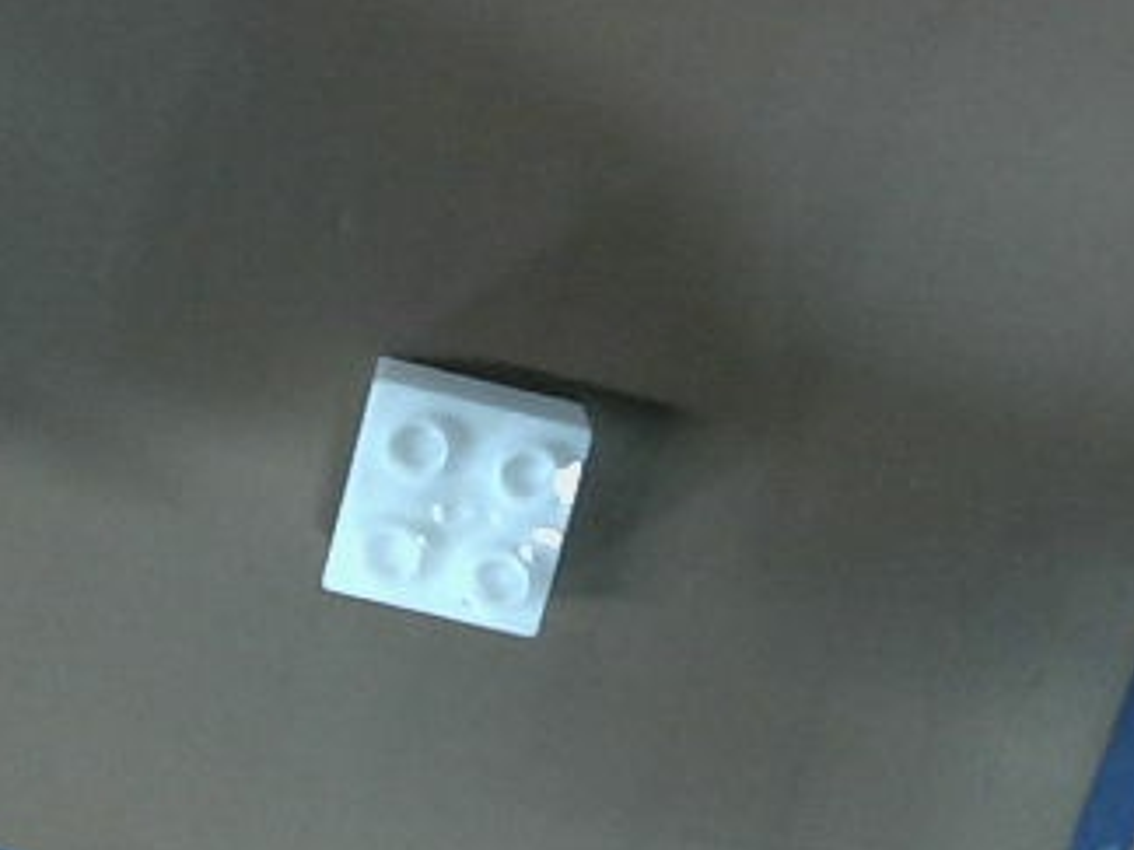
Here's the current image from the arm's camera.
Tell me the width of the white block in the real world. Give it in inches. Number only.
1.2
